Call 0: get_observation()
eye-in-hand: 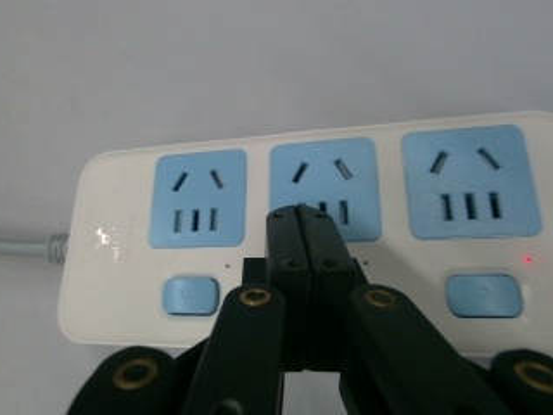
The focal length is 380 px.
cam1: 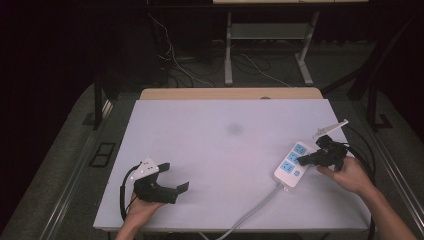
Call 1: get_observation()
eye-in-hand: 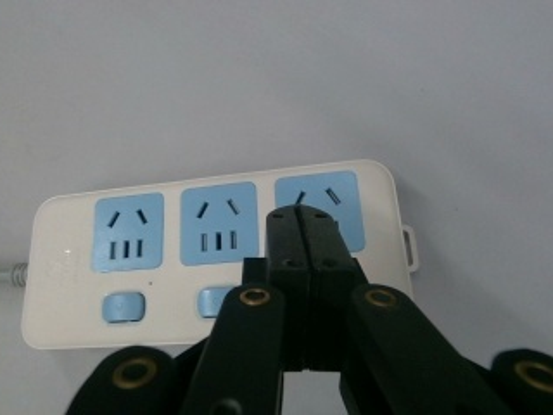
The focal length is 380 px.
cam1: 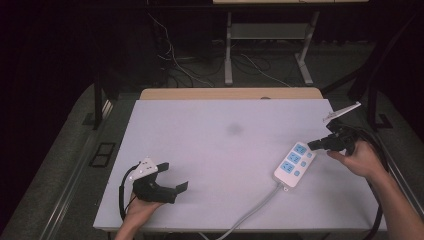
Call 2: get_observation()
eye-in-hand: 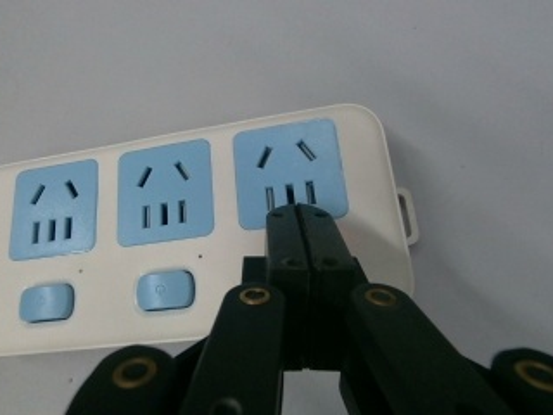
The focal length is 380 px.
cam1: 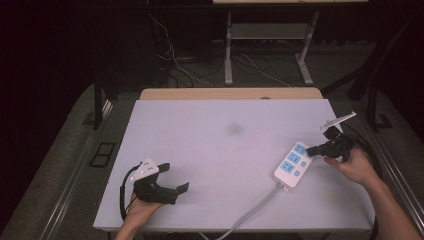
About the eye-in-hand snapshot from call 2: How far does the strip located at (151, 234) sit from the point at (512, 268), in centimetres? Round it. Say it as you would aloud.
twelve centimetres
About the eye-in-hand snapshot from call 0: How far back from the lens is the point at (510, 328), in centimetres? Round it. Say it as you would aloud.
ten centimetres
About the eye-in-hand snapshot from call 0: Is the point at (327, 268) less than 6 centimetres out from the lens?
no
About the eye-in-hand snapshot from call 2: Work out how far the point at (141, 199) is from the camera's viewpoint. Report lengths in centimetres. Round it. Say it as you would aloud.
twelve centimetres
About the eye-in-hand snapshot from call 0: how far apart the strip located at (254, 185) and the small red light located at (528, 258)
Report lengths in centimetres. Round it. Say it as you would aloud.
eight centimetres
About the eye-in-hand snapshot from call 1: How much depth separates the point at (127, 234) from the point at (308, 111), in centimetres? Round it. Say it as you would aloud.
four centimetres
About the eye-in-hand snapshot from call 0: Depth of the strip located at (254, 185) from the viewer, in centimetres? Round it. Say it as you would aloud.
twelve centimetres
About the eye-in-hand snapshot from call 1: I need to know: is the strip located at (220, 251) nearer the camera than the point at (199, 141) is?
yes
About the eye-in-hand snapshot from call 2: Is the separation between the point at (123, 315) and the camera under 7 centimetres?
no
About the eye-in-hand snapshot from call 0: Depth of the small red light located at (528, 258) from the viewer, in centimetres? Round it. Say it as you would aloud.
ten centimetres
